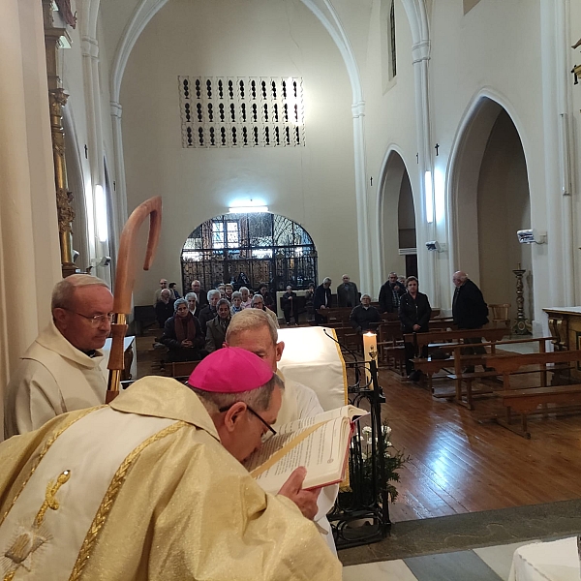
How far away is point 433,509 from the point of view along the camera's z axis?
3750 millimetres

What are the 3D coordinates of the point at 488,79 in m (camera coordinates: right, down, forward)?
(3.47, -3.69, 9.95)

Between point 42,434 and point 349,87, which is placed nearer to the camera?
point 42,434

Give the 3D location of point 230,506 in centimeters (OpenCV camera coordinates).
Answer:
(-11, 39, 102)

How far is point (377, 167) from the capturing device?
1606 centimetres

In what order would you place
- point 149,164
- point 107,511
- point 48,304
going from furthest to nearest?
1. point 149,164
2. point 48,304
3. point 107,511

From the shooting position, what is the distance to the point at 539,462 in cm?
448

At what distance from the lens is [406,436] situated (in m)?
5.48

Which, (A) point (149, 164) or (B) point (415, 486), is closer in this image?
(B) point (415, 486)

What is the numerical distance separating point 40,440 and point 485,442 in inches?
183

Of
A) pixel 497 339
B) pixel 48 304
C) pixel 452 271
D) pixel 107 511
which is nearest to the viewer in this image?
pixel 107 511

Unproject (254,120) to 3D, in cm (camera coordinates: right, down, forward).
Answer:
(-108, -507, 1695)

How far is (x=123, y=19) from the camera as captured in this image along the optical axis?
48.8ft

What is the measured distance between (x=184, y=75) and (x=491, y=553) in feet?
52.7

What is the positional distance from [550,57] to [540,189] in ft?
6.22

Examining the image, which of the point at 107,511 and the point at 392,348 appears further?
the point at 392,348

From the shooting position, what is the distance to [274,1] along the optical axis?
16.7 meters

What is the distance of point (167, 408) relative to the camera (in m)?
1.15

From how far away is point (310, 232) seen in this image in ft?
56.8

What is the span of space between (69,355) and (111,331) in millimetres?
191

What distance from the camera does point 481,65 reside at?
10.1m

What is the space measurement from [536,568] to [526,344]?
8.61 metres

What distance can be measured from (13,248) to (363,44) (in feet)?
51.8
